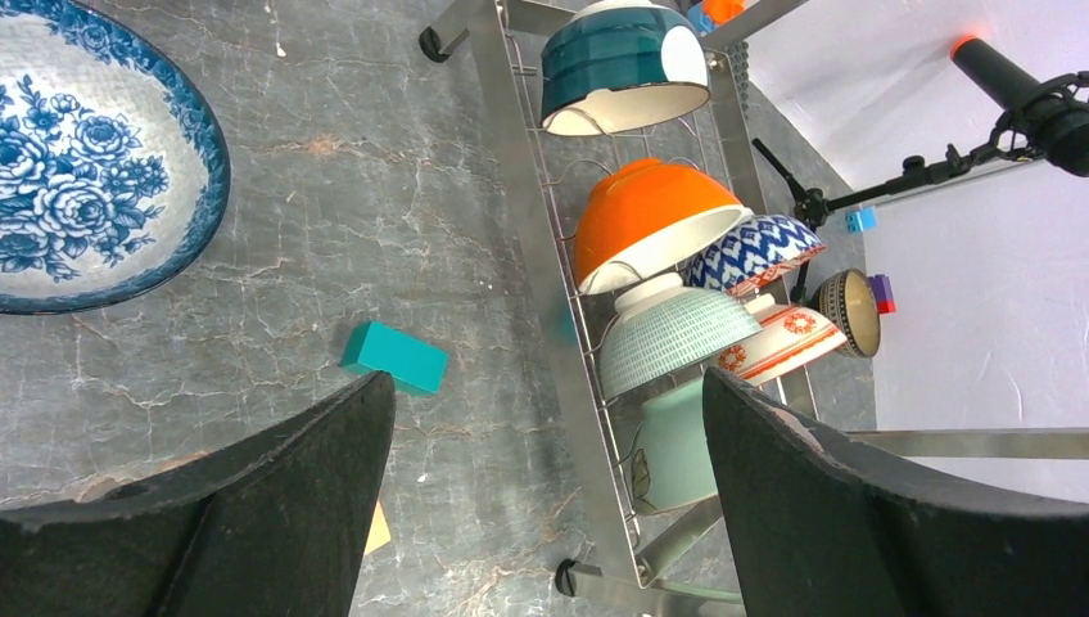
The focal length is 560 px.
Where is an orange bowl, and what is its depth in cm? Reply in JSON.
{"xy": [663, 211], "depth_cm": 31.6}
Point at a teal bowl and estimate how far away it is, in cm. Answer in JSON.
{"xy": [622, 58], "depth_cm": 31.1}
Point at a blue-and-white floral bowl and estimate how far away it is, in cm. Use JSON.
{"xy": [114, 166], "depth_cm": 23.9}
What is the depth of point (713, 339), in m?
0.319
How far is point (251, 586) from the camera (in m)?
0.077
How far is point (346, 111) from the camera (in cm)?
33.2
